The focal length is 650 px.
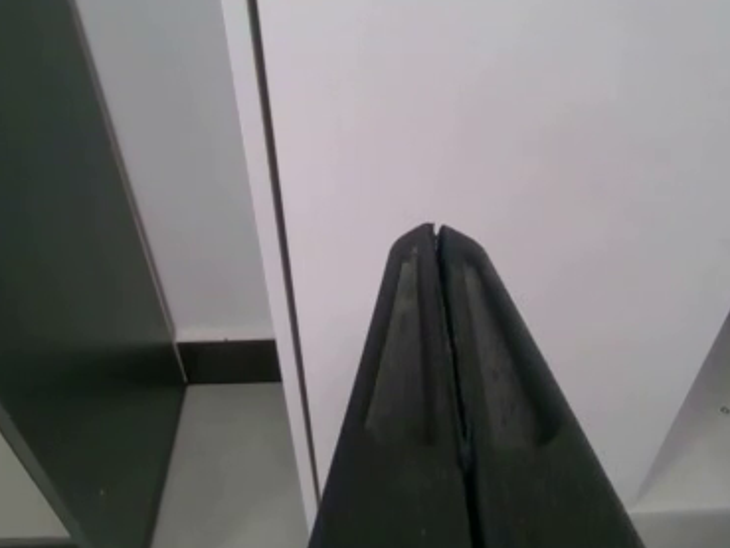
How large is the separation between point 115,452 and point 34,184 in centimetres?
25.1

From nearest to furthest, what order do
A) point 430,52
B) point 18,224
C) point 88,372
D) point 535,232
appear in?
point 430,52 < point 535,232 < point 18,224 < point 88,372

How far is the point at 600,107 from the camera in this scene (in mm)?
273

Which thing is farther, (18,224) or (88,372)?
(88,372)

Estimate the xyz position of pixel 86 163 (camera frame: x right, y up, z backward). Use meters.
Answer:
(-0.224, 0.089, -0.527)

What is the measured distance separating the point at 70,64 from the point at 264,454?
0.44 meters

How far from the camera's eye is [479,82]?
0.26 m

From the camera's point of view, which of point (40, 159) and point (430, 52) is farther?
point (40, 159)

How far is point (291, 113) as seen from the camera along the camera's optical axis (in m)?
0.27

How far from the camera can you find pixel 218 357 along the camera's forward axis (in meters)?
0.77

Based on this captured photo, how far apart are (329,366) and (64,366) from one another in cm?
22.8

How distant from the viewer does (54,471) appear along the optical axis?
46.5 centimetres

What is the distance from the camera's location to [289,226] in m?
0.31

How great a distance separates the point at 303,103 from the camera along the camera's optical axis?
268 millimetres

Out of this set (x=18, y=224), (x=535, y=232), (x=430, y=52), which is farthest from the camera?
(x=18, y=224)

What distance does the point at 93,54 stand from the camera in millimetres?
536

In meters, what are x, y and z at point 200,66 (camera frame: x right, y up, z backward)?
(-0.136, 0.173, -0.542)

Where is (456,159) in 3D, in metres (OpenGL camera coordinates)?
(0.041, 0.051, -0.289)

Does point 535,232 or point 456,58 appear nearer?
point 456,58

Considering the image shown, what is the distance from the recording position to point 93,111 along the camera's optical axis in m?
0.55

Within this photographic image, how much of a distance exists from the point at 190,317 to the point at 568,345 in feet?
1.57

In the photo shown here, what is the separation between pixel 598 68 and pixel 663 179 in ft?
0.23

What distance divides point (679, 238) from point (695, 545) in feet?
1.24
